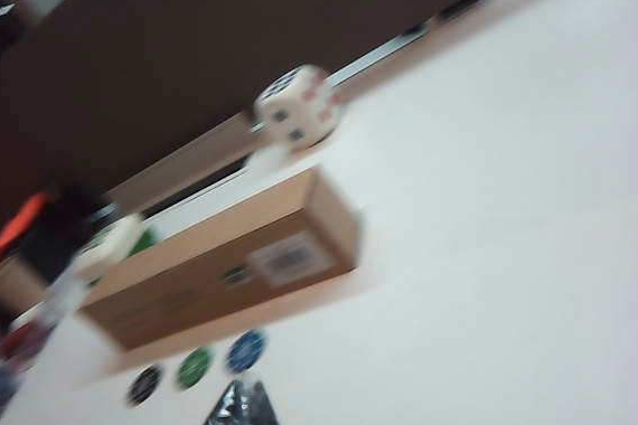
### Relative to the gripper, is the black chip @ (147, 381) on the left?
Yep.

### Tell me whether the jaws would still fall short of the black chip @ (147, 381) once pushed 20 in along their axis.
Nope.

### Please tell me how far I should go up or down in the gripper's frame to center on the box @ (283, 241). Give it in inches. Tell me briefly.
The gripper should go 6.3 in down.

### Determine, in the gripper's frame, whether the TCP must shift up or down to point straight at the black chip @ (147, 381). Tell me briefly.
Move the gripper down.

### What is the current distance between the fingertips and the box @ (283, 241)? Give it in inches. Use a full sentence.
The straight-line distance between the gripper tips and the box @ (283, 241) is 11.6 in.

